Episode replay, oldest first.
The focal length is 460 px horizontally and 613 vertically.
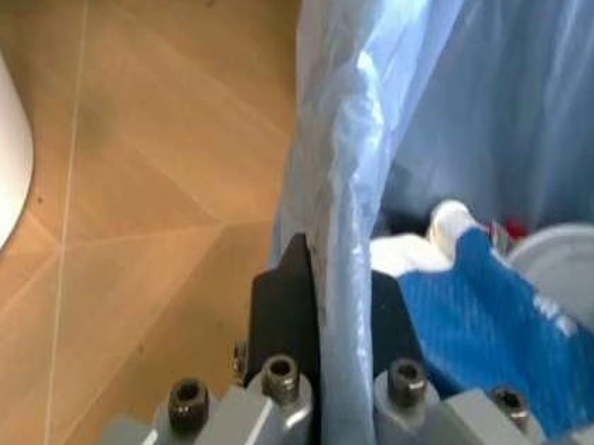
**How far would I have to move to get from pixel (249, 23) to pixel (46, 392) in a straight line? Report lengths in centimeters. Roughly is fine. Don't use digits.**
fifty-one centimetres

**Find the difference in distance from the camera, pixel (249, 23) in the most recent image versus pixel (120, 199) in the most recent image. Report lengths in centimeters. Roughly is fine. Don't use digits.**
sixteen centimetres

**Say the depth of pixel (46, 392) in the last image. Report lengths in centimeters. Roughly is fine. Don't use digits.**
forty-seven centimetres

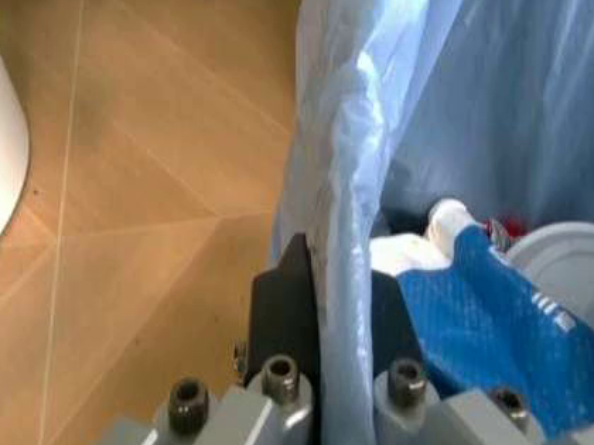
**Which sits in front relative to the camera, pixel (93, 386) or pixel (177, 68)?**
pixel (93, 386)

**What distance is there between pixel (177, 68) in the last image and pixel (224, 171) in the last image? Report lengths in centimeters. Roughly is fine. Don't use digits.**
seventeen centimetres

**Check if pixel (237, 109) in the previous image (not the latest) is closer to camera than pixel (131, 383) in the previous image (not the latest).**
no

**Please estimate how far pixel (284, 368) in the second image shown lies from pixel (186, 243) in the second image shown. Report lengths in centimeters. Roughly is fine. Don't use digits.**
forty-eight centimetres

